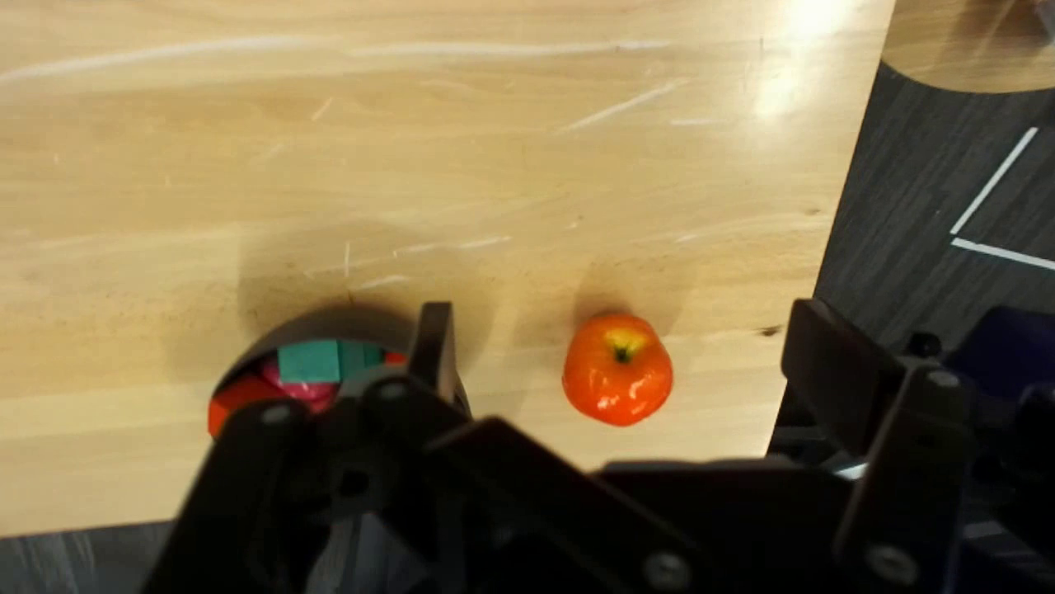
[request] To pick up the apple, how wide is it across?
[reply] Approx. 3 inches.
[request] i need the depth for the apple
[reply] Approx. 16 inches.
